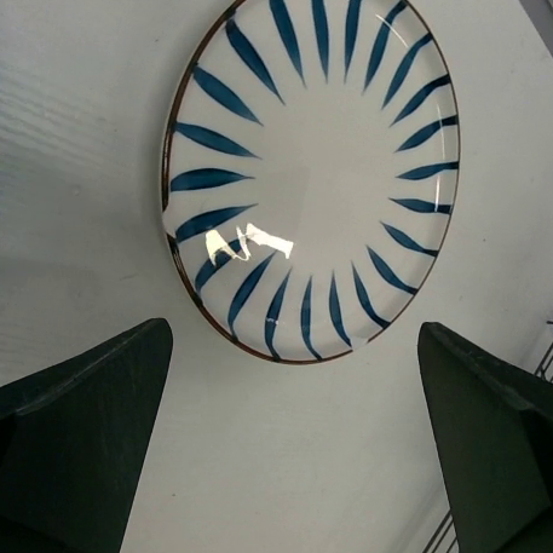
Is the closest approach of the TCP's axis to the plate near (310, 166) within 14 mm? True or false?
false
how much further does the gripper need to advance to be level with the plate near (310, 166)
11.8 cm ahead.
